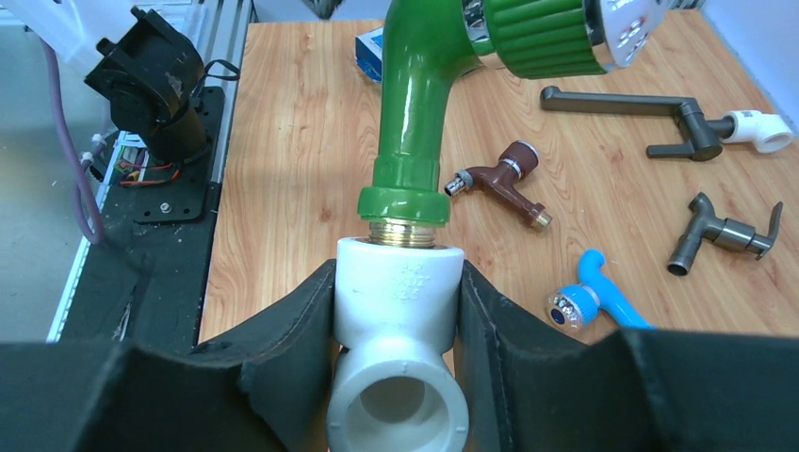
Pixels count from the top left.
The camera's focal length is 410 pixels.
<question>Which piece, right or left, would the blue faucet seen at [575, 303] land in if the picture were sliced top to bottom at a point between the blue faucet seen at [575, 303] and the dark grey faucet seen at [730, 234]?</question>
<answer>left</answer>
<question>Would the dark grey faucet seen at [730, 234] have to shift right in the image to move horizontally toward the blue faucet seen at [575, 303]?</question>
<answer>no</answer>
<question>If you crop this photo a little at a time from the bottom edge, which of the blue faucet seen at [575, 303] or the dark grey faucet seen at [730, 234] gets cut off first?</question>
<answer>the blue faucet</answer>
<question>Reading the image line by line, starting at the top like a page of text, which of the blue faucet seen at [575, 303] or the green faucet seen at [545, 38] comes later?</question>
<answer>the blue faucet</answer>
